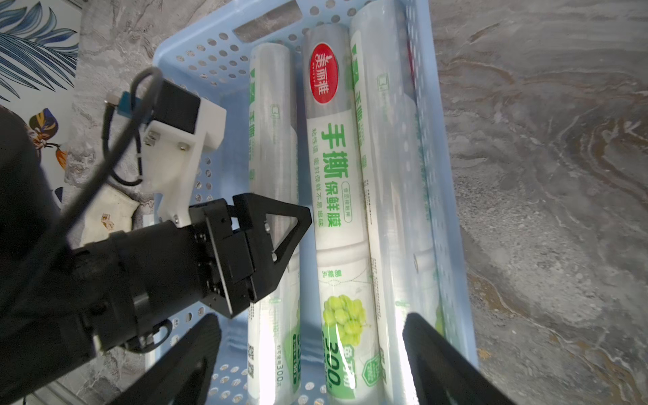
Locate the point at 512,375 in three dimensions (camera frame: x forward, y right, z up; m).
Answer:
(0.175, 0.153, -0.127)

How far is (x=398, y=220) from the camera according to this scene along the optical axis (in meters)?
0.171

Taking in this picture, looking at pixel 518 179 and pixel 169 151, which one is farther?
pixel 518 179

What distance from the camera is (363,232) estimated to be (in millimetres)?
188

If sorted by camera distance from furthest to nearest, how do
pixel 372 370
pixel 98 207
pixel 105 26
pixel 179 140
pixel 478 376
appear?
pixel 105 26 > pixel 98 207 > pixel 372 370 > pixel 179 140 > pixel 478 376

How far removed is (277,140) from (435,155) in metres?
0.129

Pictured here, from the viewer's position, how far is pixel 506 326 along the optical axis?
179 mm

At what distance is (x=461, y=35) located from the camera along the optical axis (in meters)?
0.205

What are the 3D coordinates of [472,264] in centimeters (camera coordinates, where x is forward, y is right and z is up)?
(19.0, 13.2, -5.1)

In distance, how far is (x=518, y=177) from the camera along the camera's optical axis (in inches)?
7.20

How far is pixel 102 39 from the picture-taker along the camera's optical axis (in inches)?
16.82

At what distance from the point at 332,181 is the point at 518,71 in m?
0.176

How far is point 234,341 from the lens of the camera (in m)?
0.275

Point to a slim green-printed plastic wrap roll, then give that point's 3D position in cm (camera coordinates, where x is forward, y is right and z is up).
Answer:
(271, 140), at (20.5, -4.0, 5.0)

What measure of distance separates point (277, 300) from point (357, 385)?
8.6 cm

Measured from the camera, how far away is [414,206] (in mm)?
171

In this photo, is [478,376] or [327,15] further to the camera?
[327,15]

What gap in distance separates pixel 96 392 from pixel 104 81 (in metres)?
0.486
